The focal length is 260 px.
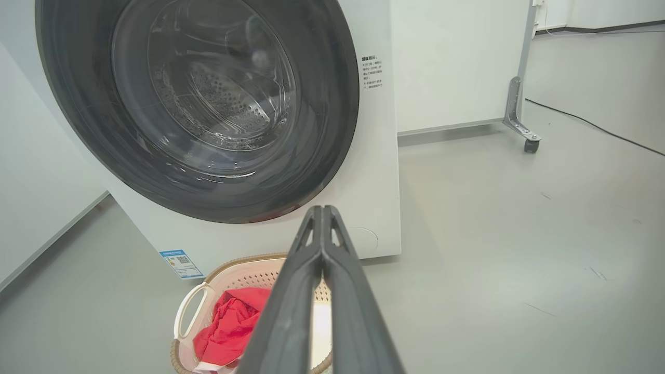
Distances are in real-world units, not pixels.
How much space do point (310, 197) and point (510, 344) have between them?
0.44 metres

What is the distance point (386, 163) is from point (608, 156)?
855 mm

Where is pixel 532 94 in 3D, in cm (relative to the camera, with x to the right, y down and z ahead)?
(106.1, -60.6, 132.2)

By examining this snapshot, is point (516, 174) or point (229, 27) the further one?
point (516, 174)

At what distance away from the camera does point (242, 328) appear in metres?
0.46

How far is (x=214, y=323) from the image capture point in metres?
0.48

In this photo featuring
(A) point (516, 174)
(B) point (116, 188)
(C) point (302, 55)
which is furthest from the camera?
(A) point (516, 174)

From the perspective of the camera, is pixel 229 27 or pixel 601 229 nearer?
pixel 229 27

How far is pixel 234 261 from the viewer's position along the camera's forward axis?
55.1cm

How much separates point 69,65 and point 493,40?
115.3cm

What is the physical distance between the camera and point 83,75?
382mm

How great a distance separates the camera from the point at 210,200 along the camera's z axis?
0.51 metres

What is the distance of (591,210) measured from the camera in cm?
63.4

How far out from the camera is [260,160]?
48.9cm

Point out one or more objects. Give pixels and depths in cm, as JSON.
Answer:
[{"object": "laundry basket", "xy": [244, 270], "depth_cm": 56.1}]

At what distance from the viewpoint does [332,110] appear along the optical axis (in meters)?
0.41

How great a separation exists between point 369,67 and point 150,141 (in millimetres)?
414

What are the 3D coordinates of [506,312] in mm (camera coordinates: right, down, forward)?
(330, 198, 479)
